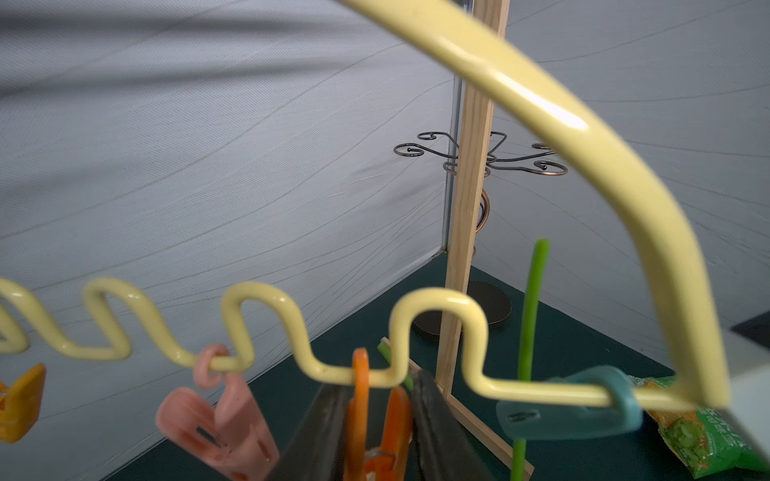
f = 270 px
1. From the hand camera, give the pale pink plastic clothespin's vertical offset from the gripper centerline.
down 0.6 centimetres
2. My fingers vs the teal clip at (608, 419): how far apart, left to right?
right 6.9 centimetres
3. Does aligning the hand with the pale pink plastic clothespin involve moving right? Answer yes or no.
no
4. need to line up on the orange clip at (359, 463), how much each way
left 0.6 centimetres and down 0.3 centimetres
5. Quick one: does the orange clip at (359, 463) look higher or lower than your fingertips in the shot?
lower
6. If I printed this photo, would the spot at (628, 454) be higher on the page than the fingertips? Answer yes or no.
no
